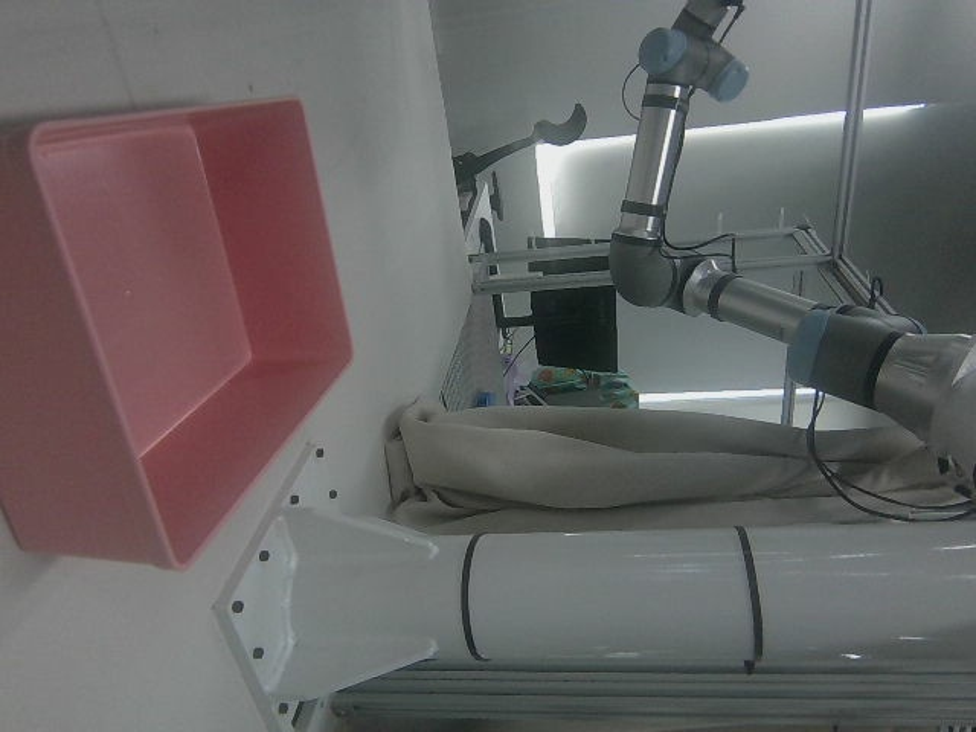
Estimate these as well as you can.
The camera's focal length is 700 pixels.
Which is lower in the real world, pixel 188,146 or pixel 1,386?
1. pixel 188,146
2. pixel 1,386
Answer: 1
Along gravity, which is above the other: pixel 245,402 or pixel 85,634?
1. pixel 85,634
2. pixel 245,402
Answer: 2
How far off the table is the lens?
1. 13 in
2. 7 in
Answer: 1
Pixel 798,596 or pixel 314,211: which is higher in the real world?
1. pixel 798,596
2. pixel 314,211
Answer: 1
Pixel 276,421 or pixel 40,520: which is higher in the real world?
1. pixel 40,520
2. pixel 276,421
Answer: 2
